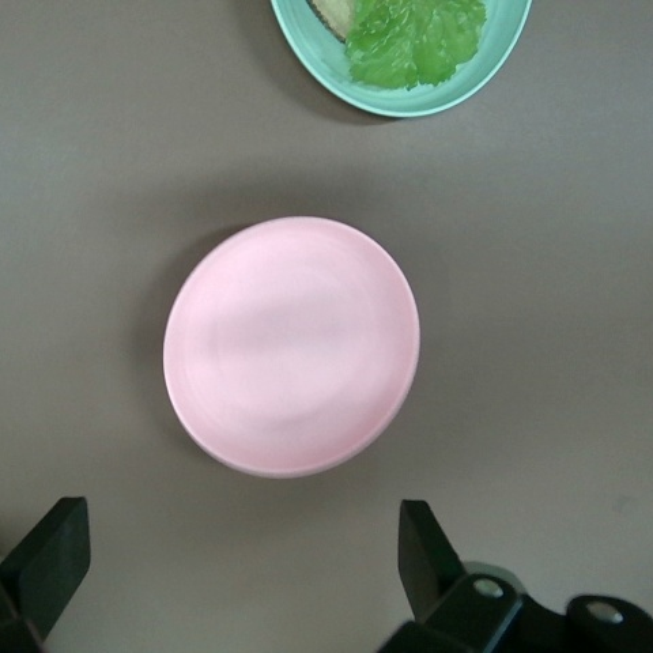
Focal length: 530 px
depth of the pink plate at pixel (291,346):
417 millimeters
distance camera to the pastel blue plate at pixel (313,41):
361 millimeters
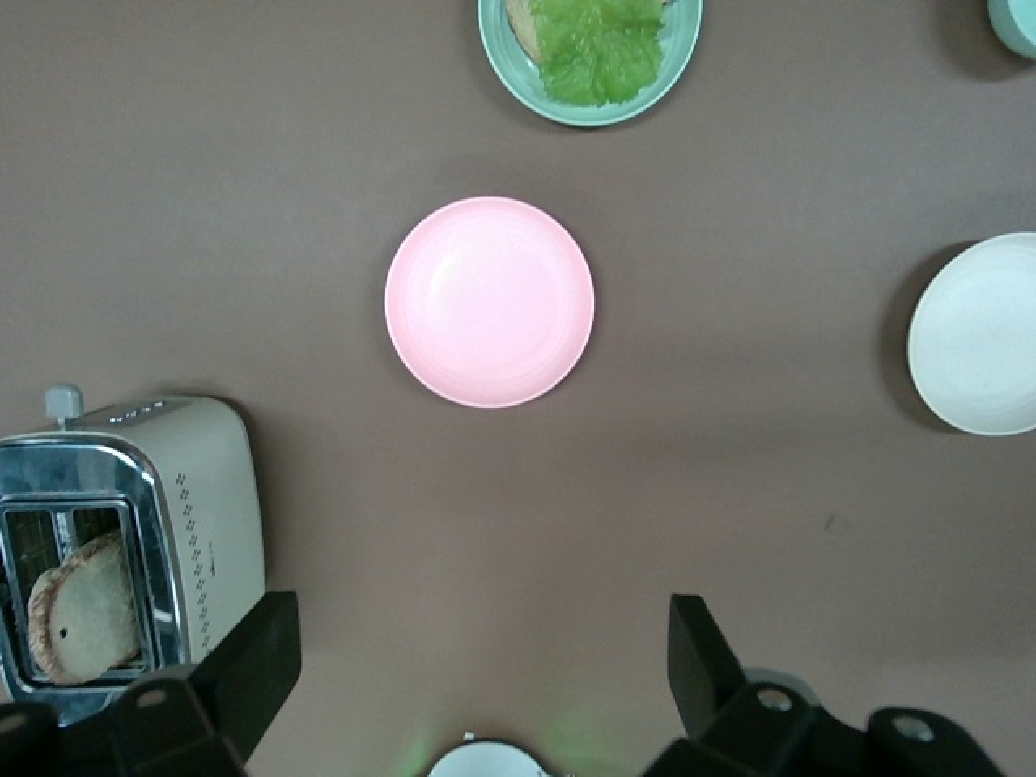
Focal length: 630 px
depth of the pastel blue plate at pixel (674,52):
566 millimeters
distance camera to the pink plate at pixel (491,284):
616 millimeters
